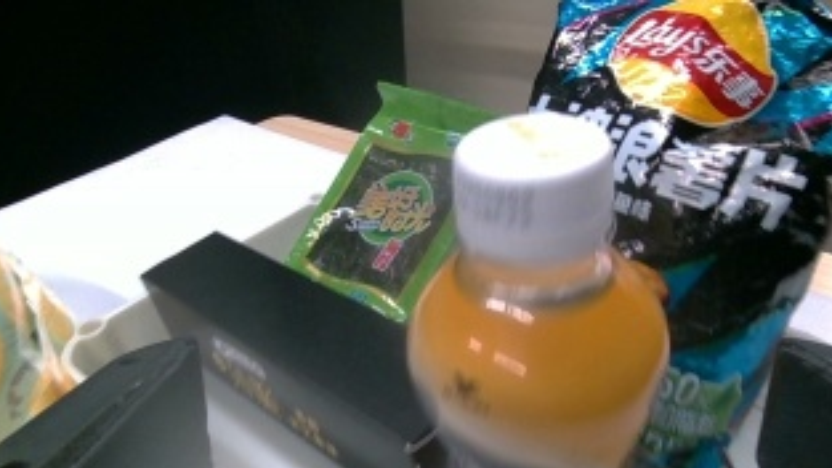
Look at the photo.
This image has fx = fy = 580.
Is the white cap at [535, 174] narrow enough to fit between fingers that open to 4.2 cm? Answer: Yes
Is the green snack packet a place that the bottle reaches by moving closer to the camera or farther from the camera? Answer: farther
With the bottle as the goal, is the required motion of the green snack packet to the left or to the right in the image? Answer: right
